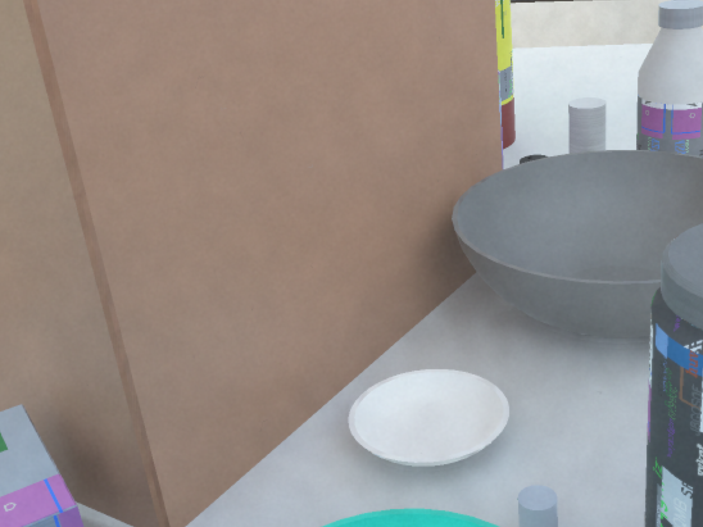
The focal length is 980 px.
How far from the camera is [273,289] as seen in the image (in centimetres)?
47.5

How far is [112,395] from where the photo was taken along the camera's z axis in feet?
1.368

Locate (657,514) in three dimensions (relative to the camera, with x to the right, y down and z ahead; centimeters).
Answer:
(11.1, 9.1, 34.8)

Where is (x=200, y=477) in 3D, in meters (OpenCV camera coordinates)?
(-0.069, 0.099, 0.454)

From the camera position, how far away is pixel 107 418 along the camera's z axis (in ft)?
1.402

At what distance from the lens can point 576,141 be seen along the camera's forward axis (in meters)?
0.750

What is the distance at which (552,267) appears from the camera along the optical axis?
2.060 ft

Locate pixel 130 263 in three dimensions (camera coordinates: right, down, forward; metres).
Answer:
(-0.088, 0.000, 0.397)

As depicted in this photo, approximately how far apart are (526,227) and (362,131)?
0.569 feet

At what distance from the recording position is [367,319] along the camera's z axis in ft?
1.797

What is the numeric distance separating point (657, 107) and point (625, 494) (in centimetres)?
31.2

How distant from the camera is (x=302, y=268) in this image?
49.0 centimetres

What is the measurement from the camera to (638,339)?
1.803ft

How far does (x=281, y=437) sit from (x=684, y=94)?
0.353 metres

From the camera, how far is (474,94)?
0.605 m
